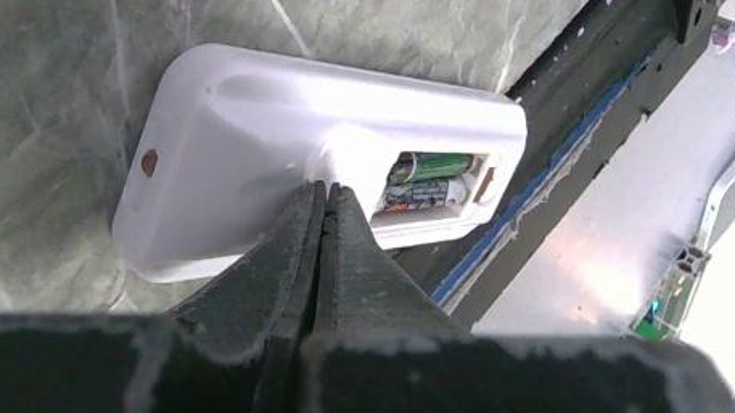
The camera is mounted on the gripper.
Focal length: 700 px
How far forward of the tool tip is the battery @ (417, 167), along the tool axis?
0.9 in
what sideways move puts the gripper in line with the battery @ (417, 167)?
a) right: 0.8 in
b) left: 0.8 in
a
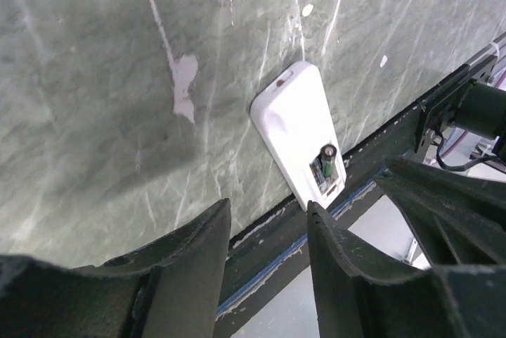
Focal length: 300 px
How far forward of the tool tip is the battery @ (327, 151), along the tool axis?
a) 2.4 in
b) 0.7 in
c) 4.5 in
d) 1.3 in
a
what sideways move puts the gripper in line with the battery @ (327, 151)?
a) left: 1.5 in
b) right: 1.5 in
b
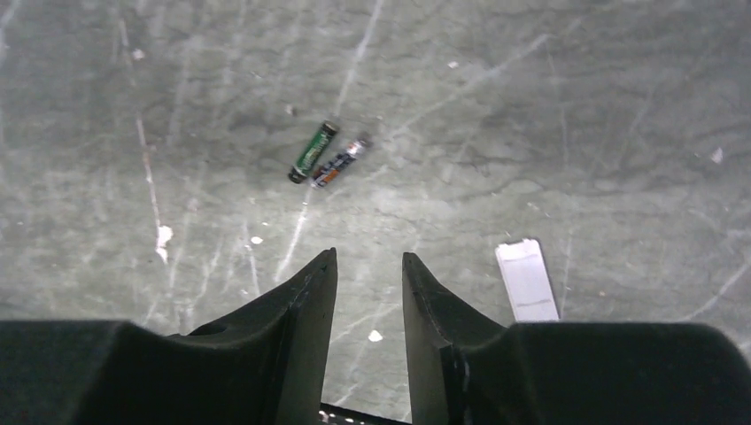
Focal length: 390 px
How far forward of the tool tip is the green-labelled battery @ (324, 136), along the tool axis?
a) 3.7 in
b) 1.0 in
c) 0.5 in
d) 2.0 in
a
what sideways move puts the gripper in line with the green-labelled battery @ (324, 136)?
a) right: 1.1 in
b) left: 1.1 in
b
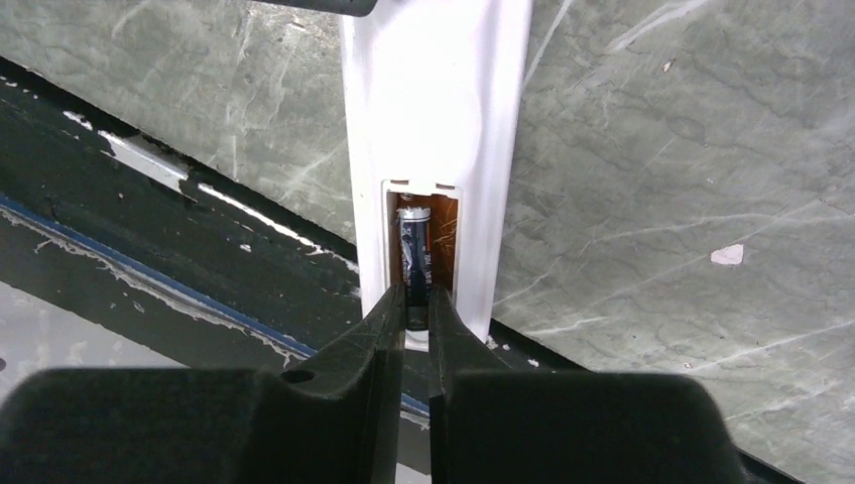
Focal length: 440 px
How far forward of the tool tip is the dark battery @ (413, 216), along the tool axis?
0.4 in
